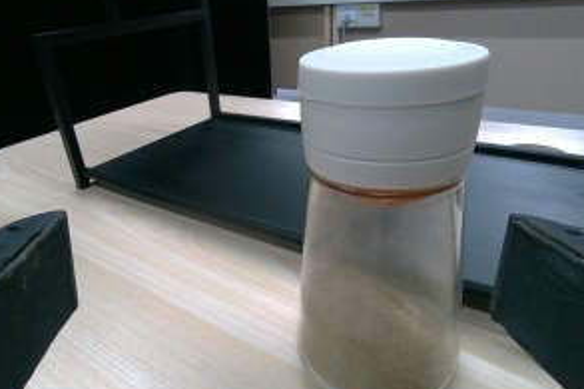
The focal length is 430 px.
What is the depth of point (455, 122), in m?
0.117
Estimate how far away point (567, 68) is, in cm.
130.1
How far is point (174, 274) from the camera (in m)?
0.260
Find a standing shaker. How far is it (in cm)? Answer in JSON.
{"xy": [385, 226], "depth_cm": 13.3}
